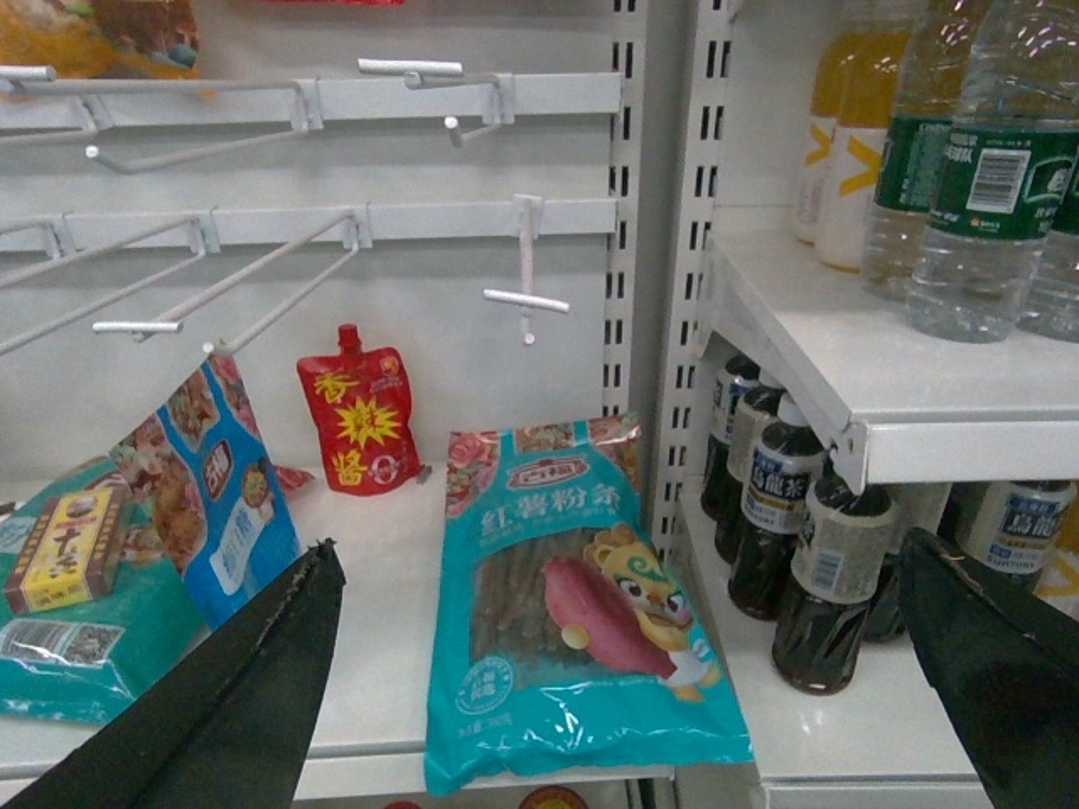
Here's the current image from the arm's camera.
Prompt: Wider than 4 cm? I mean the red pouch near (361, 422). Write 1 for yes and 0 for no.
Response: 1

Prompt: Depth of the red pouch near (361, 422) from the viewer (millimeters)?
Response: 654 mm

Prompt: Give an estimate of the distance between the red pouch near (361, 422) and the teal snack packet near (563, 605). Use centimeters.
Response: 28.8 cm

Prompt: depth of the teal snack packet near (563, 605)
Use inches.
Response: 19.1 in

